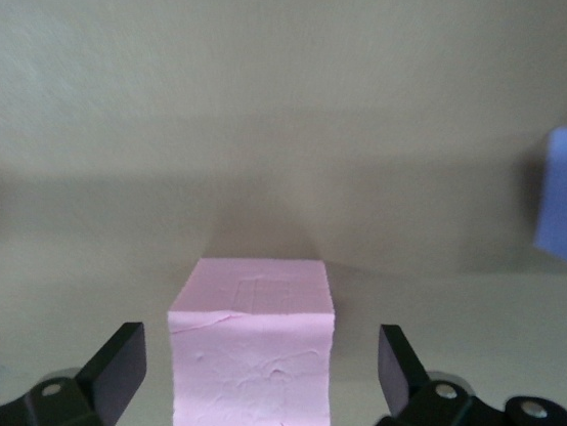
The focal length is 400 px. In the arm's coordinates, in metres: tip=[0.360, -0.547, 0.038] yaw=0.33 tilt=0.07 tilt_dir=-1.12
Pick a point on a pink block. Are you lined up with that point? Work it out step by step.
Pink block: pixel (253, 352)
Going straight down, the gripper lands at: (261, 346)
Error right in the picture ≈ -0.002 m
Error up in the picture ≈ 0.008 m
Picture right, in the arm's axes = (cos(yaw), sin(yaw)) = (cos(0.33), sin(0.33)) = (0.946, 0.324)
Picture up, in the arm's axes = (-sin(yaw), cos(yaw)) = (-0.324, 0.946)
Move = error right × picture right + error up × picture up = -0.002 × (0.946, 0.324) + 0.008 × (-0.324, 0.946) = (-0.004, 0.007) m
Goal = tip + move = (0.360, -0.547) + (-0.004, 0.007) = (0.356, -0.540) m
Length of the move = √((-0.004)² + 0.007²) = 0.008 m
Lined up (within 0.02 m)? 0.008 < 0.02, so yes
